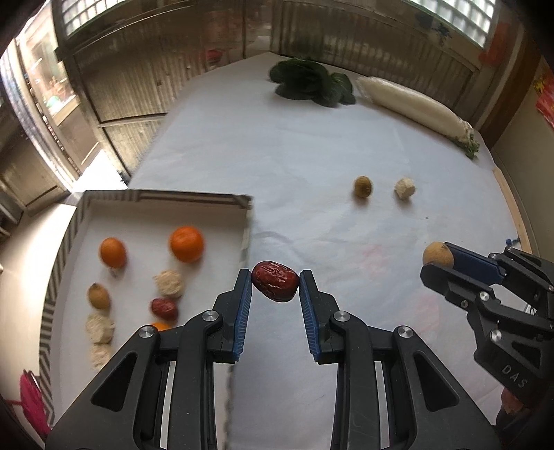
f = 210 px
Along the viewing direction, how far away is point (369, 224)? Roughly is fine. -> About 22 cm.
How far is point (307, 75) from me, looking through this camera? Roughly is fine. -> About 33 cm.
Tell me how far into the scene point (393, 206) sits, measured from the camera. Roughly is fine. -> About 24 cm.
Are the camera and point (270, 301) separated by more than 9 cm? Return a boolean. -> True
